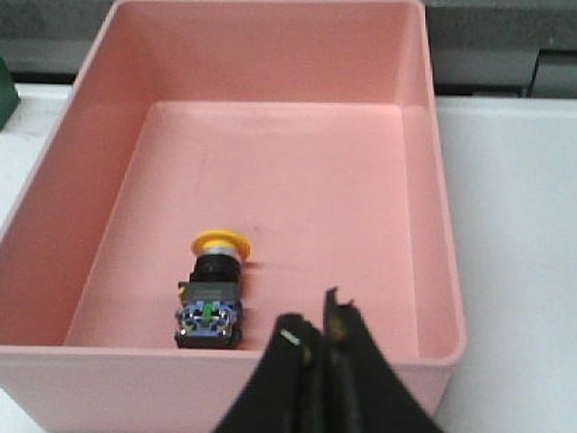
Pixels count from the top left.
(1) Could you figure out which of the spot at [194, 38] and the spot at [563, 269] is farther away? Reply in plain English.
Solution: Between the spot at [194, 38] and the spot at [563, 269], the object deeper in the scene is the spot at [194, 38].
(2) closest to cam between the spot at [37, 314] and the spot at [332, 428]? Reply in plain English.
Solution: Of the spot at [332, 428] and the spot at [37, 314], the one nearer the lens is the spot at [332, 428].
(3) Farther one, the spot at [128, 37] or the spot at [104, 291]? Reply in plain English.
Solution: Checking the spot at [128, 37] against the spot at [104, 291], the farther from the camera turns out to be the spot at [128, 37].
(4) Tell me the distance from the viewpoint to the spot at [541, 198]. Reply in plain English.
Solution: Measured from the camera, the spot at [541, 198] is 511 millimeters away.
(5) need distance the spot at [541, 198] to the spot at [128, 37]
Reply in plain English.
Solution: As the crow flies, the spot at [541, 198] to the spot at [128, 37] is 341 millimeters.
